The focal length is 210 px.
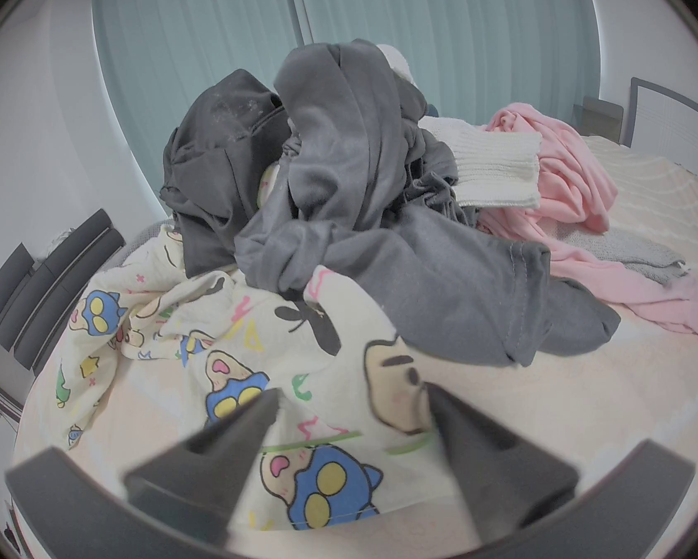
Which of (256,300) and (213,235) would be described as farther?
(213,235)

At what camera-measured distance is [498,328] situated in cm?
8.8

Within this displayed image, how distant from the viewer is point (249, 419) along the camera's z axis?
7.2cm

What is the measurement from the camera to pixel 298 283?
0.090m

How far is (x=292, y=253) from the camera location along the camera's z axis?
9.1 centimetres

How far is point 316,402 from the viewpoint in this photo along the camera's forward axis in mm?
78

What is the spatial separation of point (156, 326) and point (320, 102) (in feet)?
0.665

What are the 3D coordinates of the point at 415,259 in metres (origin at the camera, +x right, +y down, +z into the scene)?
(0.031, -0.009, 0.097)

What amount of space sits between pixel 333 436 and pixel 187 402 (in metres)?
0.090

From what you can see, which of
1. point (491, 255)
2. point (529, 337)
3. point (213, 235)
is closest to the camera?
point (529, 337)

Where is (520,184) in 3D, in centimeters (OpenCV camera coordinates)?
(12.3, -6.7, 12.0)

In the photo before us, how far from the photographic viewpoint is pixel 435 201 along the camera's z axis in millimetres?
134

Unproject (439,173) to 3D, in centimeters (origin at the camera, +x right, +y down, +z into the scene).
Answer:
(7.0, -8.1, 14.6)

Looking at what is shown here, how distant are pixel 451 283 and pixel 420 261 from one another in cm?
1.8

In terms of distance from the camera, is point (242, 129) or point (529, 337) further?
point (242, 129)

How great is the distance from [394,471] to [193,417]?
0.358ft

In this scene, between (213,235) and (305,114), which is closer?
(305,114)

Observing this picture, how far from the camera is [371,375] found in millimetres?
66

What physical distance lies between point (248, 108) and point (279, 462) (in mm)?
205

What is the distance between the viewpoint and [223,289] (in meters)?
0.132

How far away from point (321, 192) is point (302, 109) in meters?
0.049

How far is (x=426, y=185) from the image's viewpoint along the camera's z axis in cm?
13.5

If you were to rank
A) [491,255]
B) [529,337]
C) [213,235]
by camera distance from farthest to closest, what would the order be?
[213,235] → [491,255] → [529,337]
